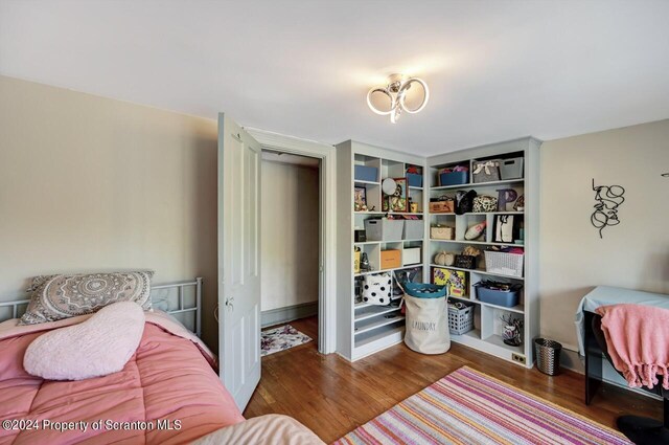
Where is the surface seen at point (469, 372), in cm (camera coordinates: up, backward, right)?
(-139, -256, 126)

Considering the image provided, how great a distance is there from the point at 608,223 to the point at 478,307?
1.55m

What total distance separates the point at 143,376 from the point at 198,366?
0.22m

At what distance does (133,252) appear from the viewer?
195 centimetres

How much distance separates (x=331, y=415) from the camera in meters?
2.00

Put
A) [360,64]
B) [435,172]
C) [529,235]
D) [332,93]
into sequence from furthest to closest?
[435,172], [529,235], [332,93], [360,64]

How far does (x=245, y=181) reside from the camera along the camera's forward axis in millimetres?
2113

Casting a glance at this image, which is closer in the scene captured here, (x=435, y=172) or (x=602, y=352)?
(x=602, y=352)

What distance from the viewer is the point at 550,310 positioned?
2754mm

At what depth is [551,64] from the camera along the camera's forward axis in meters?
1.40

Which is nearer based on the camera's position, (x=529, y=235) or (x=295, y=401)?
(x=295, y=401)

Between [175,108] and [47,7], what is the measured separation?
96 cm

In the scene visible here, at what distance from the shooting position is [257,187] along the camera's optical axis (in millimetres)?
2422

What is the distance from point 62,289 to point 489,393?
305 centimetres

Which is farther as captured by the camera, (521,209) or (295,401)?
(521,209)

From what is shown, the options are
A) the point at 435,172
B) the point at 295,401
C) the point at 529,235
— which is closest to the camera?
the point at 295,401

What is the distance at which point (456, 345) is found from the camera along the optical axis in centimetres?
316

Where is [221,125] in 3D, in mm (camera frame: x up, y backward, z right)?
(619, -1744, -722)

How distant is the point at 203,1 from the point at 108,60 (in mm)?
785

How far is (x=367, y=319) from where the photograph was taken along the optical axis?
332 cm

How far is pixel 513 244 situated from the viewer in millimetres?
2795

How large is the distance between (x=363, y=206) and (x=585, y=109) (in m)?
1.94

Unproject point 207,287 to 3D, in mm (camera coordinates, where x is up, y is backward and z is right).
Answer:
(-534, -2260, -1047)
